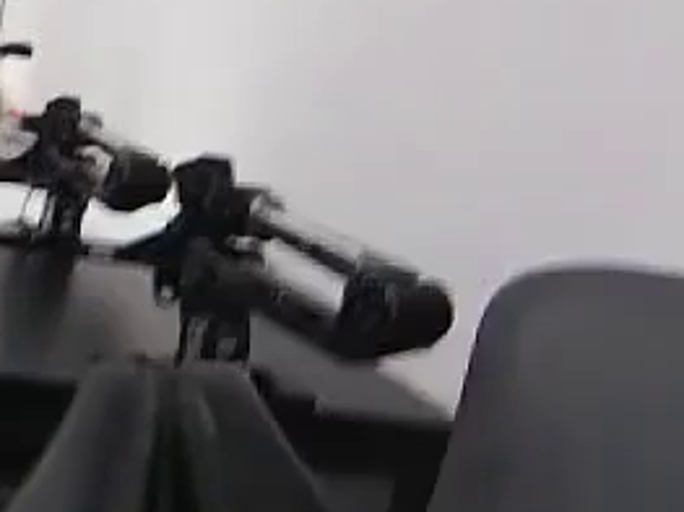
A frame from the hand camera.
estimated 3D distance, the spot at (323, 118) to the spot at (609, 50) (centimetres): 66
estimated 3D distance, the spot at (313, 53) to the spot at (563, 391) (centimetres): 93
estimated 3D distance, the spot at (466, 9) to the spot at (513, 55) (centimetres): 14
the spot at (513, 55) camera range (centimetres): 156
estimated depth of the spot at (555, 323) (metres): 1.35
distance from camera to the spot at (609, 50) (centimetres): 141
